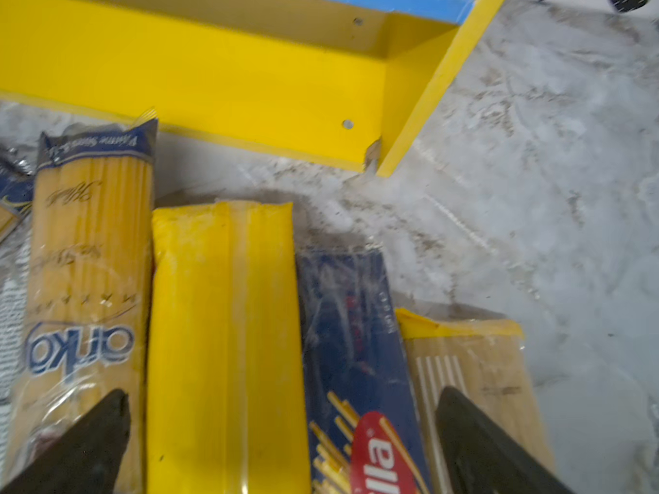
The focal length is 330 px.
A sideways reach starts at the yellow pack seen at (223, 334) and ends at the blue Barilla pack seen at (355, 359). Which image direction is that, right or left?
right
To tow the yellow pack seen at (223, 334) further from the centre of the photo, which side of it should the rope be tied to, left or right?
left
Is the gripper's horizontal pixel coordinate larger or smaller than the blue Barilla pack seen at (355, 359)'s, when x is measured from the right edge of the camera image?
larger
